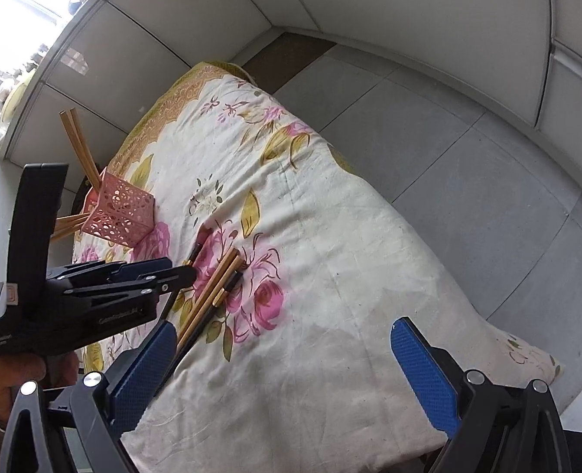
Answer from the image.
Relative to the camera, the surface at (326, 207) sits at a depth of 21.9 cm.
In this image, the depth of the surface at (186, 193) is roughly 34.3 cm.
Along the camera's viewing axis, the surface at (132, 223) is 33.8 cm out.
Comparing the surface at (108, 304) and the surface at (460, 70), the more distant object is the surface at (460, 70).
From the lens, the surface at (462, 60) is about 36.6 cm away.
From where the picture was taken, the surface at (203, 88) is about 44.2 cm away.
